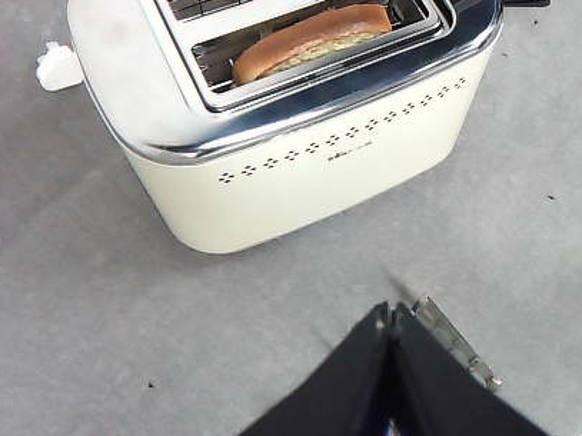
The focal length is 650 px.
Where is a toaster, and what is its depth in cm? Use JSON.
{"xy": [240, 165], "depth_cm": 36.6}
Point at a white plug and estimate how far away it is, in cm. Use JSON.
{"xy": [59, 70], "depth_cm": 54.5}
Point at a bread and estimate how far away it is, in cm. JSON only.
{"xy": [332, 29], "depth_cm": 36.5}
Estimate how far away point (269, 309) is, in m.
0.496
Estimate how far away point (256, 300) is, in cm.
49.8
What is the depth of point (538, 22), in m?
0.636
